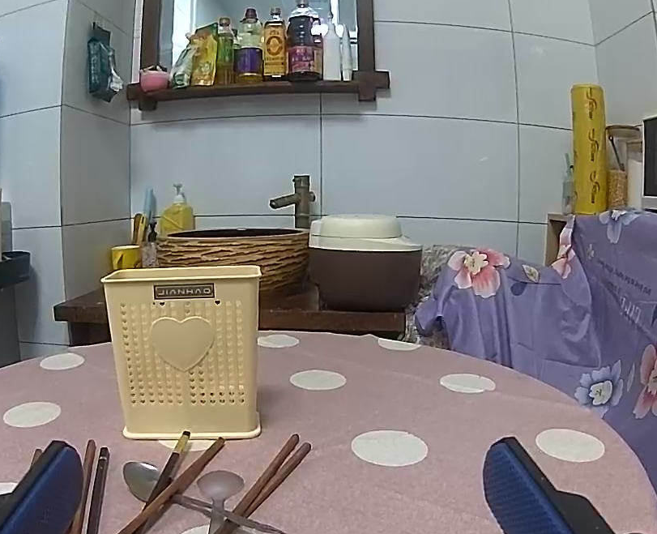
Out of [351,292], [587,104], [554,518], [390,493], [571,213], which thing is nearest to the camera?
[554,518]

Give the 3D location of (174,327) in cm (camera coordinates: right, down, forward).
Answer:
(-13.3, 5.2, 41.4)

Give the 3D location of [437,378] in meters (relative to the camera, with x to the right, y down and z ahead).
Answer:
(0.140, 0.139, 0.612)

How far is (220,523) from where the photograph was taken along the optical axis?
0.977ft

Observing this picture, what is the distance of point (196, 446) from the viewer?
41.7 cm

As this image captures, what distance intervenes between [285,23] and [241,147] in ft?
1.286

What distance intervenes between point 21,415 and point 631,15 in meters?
1.598

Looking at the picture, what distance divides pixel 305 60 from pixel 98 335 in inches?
34.68

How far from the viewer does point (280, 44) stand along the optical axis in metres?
1.292

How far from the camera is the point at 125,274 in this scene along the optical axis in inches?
17.85

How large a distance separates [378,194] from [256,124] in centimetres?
40.9

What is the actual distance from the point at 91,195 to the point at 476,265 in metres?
0.968

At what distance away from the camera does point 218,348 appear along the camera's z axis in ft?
1.395

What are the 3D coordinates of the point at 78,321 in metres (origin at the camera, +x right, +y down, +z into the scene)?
(-0.563, 0.117, 1.019)

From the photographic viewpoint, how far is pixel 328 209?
143.6cm

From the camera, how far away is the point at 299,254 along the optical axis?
1118mm

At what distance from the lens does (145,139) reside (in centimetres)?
142.8

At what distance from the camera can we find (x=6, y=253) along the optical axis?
1012 mm

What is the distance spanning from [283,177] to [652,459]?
3.844ft

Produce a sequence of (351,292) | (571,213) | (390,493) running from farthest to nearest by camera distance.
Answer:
(571,213)
(351,292)
(390,493)

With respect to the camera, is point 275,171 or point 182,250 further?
point 275,171
